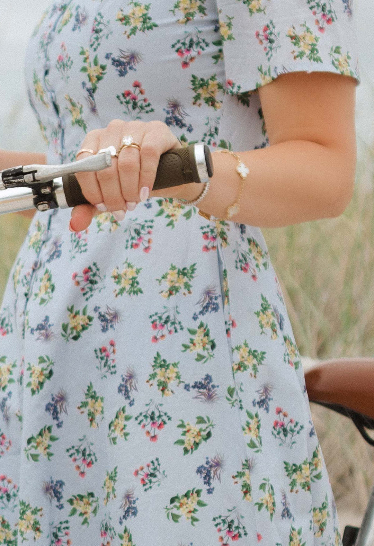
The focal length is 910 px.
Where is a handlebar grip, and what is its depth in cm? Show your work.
Pixel: (165, 173)
Endpoints: (64, 193), (212, 159)
Apparent size = √((212 − 64)² + (193 − 159)²) = 152 px
Actual size ≈ 12.3 cm
Depth = focal length × actual size / apparent size = 910 × 12.3 / 152 = 73.6 cm
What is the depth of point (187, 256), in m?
0.979
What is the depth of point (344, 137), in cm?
93.2
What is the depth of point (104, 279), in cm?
98.4
